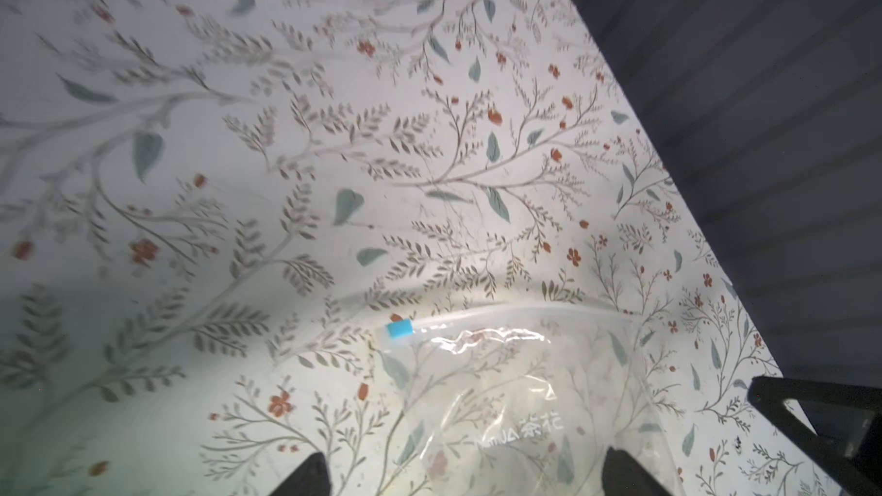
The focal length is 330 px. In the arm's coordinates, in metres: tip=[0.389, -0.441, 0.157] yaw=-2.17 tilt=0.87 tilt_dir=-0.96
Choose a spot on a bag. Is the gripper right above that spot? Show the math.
Bag: at (504, 446)
Going straight down, the gripper lands at: (381, 433)
Offset right in the picture: about 0.091 m
Offset up in the picture: about -0.012 m
Picture right, in the arm's axes = (cos(yaw), sin(yaw)) = (cos(-2.17), sin(-2.17)) = (-0.564, -0.826)
Picture up, in the arm's axes = (-sin(yaw), cos(yaw)) = (0.826, -0.564)
Move = offset right * picture right + offset up * picture up = 0.091 * (-0.564, -0.826) + (-0.012) * (0.826, -0.564) = (-0.061, -0.068) m
Goal = tip + move = (0.389, -0.441) + (-0.061, -0.068) = (0.328, -0.509) m
Length of the move = sqrt((-0.061)^2 + (-0.068)^2) = 0.091 m
Lined up (within 0.02 m)? 0.091 >= 0.02, so no
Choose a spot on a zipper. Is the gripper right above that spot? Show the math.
Zipper: at (504, 315)
Going straight down, the gripper lands at: (381, 433)
Offset right in the picture: about 0.093 m
Offset up in the picture: about 0.082 m
Picture right, in the arm's axes = (cos(yaw), sin(yaw)) = (cos(-2.17), sin(-2.17)) = (-0.564, -0.826)
Picture up, in the arm's axes = (-sin(yaw), cos(yaw)) = (0.826, -0.564)
Move = offset right * picture right + offset up * picture up = 0.093 * (-0.564, -0.826) + 0.082 * (0.826, -0.564) = (0.015, -0.123) m
Goal = tip + move = (0.389, -0.441) + (0.015, -0.123) = (0.404, -0.564) m
Length of the move = sqrt(0.015^2 + (-0.123)^2) = 0.124 m
Lined up (within 0.02 m)? 0.124 >= 0.02, so no
